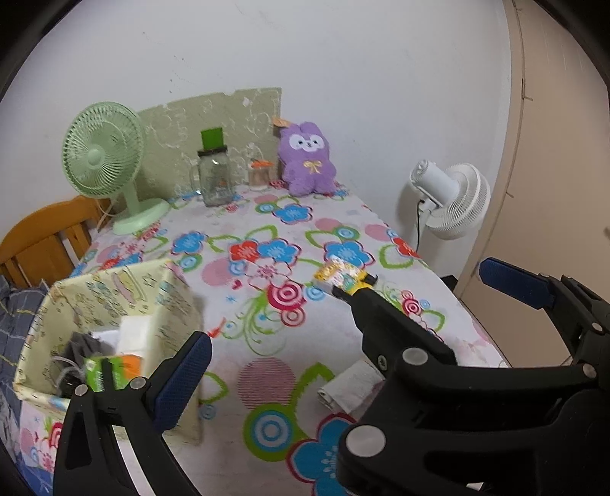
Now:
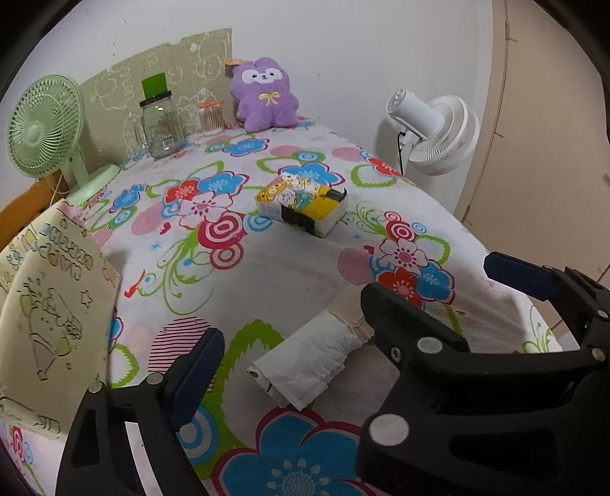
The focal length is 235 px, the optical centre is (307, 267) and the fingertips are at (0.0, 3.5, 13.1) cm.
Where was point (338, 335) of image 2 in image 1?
[370, 375]
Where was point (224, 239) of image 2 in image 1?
[289, 303]
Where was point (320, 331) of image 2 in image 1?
[359, 372]
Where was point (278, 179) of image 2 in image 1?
[329, 260]
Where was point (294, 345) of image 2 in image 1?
[344, 378]
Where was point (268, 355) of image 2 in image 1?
[329, 383]
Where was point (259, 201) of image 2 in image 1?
[317, 278]
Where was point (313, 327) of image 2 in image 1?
[355, 369]
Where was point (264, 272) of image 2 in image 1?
[321, 332]
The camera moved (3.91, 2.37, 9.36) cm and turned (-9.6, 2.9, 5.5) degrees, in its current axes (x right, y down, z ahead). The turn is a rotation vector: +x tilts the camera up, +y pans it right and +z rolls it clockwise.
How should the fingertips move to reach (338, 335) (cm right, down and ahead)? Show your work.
In image 1: (370, 375)
Lens distortion: too large to triangulate
Estimated depth ≈ 12.4 cm
Right of the camera ≈ 1.7 cm
Down from the camera ≈ 3.8 cm
Offset = (right, down, depth) - fingertips = (1.7, 3.8, 12.4) - (0.0, 3.5, 13.1) = (1.7, 0.3, -0.7) cm
Is that point where the fingertips would close? yes
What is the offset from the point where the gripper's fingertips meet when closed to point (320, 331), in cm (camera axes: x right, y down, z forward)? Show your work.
In image 1: (359, 372)
Lens distortion: too large to triangulate
Estimated depth ≈ 12.6 cm
Right of the camera ≈ 0.7 cm
Down from the camera ≈ 3.6 cm
Offset = (right, down, depth) - fingertips = (0.7, 3.6, 12.6) - (0.0, 3.5, 13.1) = (0.7, 0.1, -0.5) cm
Is that point where the fingertips would close? yes
